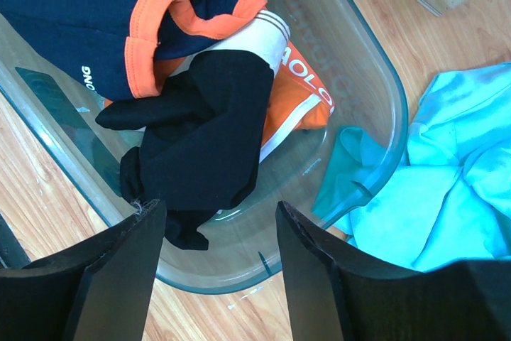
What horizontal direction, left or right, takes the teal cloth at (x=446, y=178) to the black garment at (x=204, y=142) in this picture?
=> Left
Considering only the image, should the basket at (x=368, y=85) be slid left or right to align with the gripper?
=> Left
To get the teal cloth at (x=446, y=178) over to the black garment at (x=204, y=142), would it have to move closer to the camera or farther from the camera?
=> Closer
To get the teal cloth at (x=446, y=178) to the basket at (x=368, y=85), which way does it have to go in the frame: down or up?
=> Up
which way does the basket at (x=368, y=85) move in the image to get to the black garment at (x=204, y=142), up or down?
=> Down
